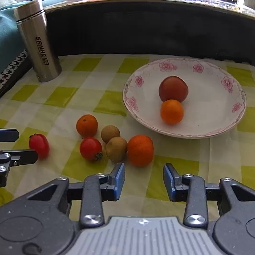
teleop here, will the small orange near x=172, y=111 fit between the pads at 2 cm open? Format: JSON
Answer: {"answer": false}
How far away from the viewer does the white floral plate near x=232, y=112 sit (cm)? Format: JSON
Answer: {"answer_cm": 23.2}
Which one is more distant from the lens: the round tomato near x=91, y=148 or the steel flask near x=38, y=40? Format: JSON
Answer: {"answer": "steel flask"}
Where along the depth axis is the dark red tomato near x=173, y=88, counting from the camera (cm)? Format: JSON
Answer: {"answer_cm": 24.4}
